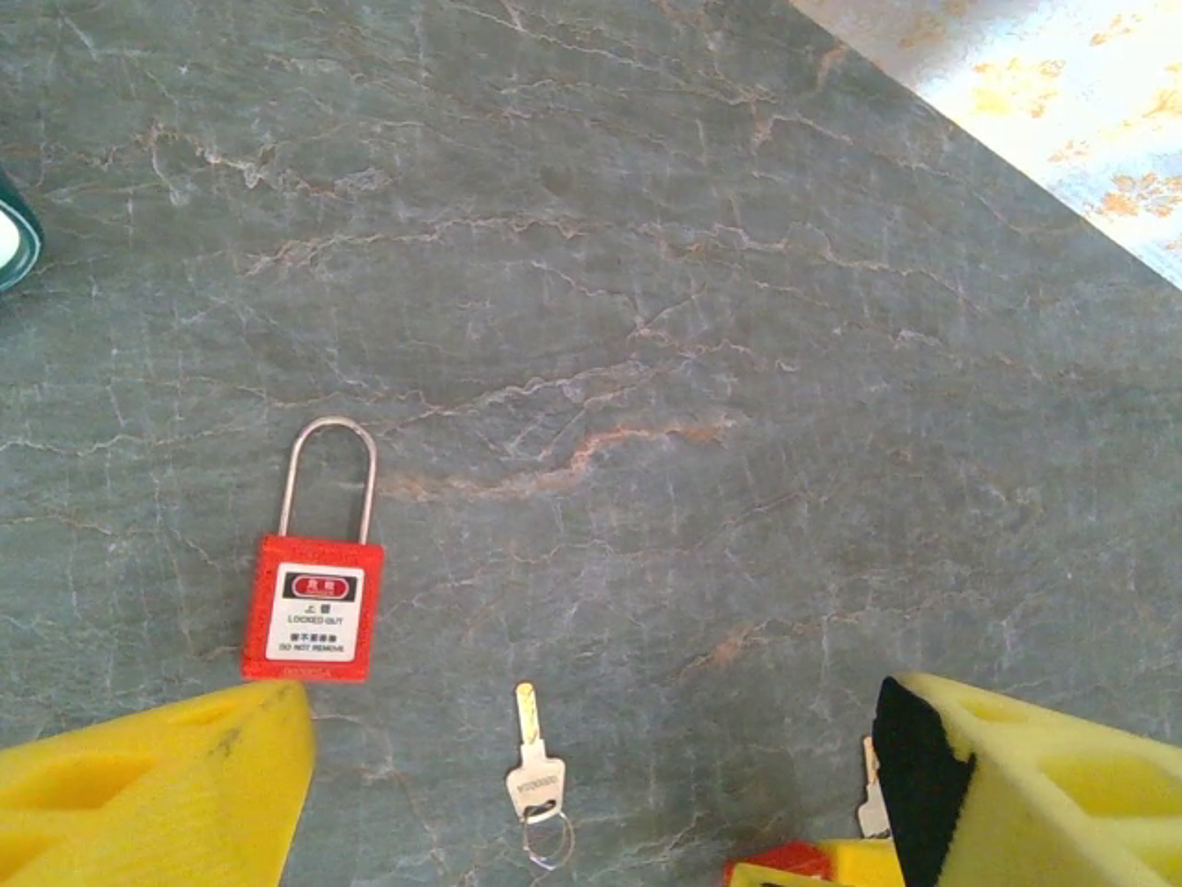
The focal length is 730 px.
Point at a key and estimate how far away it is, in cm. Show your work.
Location: (536, 784)
Endpoints: (535, 701), (535, 823)
Span in pixels = 823 - 701 = 122 px
Actual span ≈ 4.7 cm
Distance from the camera = focal length * actual span / span in pixels = 730 * 4.7 / 122 = 28.1 cm
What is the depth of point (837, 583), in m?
0.368
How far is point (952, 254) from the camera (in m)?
0.437
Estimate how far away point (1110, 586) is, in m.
0.483
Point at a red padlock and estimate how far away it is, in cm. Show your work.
Location: (314, 608)
Endpoints: (260, 542), (383, 559)
Span in pixels = sqrt((383 - 260)^2 + (559 - 542)^2) = 124 px
Actual span ≈ 3.9 cm
Distance from the camera = focal length * actual span / span in pixels = 730 * 3.9 / 124 = 23.0 cm
